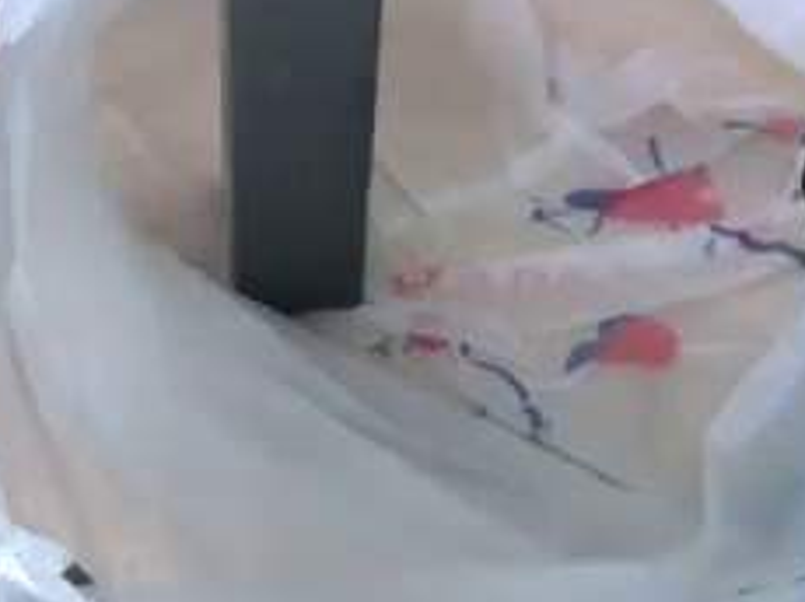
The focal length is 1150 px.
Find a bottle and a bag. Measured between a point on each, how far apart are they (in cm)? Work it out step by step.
Bottle: at (302, 64), depth ≈ 24.1 cm
Bag: at (747, 29), depth ≈ 32.5 cm
Gap in the image plane ≈ 12.9 cm
Depth gap = 32.5 - 24.1 = 8.4 cm
Total distance = √(gap in the image plane² + depth gap²) = √(12.9² + 8.4²) = 15.4 cm
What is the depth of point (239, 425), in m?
0.230
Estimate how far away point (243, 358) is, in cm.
24.8
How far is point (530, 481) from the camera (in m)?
0.249
